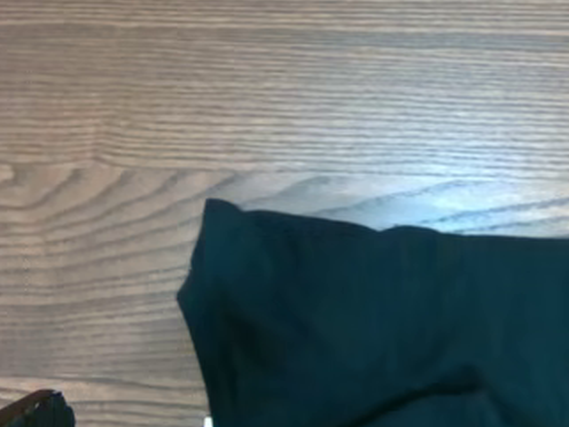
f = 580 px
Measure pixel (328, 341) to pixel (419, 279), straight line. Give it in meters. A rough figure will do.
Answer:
0.06 meters or so.
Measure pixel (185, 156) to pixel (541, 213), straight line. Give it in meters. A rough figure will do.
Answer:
0.21 meters or so.
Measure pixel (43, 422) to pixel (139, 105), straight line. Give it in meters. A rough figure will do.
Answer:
0.29 meters or so.
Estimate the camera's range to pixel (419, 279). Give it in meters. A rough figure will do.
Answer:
0.31 meters.
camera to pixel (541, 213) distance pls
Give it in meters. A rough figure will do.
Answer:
Approximately 0.33 meters.
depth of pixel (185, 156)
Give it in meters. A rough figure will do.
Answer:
About 0.35 meters from the camera.
